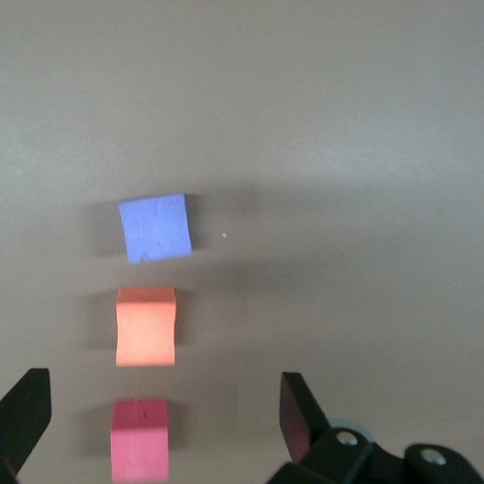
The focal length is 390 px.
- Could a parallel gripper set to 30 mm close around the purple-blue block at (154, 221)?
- no
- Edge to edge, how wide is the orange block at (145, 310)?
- roughly 56 mm
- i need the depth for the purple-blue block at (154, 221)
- roughly 368 mm
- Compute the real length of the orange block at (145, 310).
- roughly 82 mm
